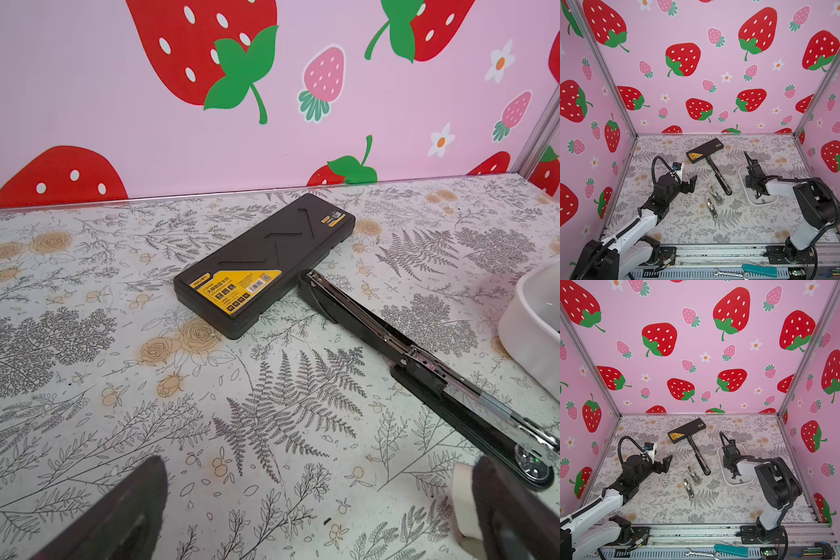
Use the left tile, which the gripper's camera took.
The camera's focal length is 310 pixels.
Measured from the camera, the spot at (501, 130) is 63.1 centimetres away.
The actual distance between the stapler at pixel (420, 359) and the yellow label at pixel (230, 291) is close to 19.9 centimetres.
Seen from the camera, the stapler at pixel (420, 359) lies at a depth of 28.2 centimetres.
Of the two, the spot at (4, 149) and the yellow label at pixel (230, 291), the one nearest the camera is the yellow label at pixel (230, 291).
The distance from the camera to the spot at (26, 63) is 39.5 centimetres.
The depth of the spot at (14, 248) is 39.9 centimetres.
